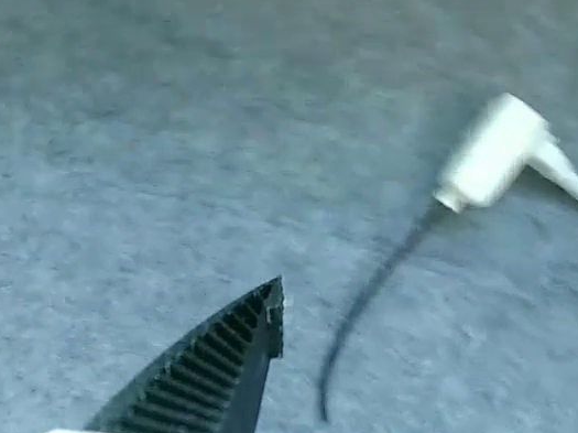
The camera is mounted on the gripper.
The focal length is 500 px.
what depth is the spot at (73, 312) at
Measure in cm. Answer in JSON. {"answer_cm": 29.2}
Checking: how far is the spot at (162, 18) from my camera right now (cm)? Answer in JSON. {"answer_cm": 28.7}
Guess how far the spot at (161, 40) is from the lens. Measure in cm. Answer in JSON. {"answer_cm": 28.7}
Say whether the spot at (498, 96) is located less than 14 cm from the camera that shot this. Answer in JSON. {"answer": false}
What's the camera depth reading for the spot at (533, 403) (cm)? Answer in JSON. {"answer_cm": 23.3}
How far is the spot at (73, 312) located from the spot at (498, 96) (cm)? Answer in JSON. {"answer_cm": 25.9}
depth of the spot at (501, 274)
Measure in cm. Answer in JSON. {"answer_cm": 23.9}
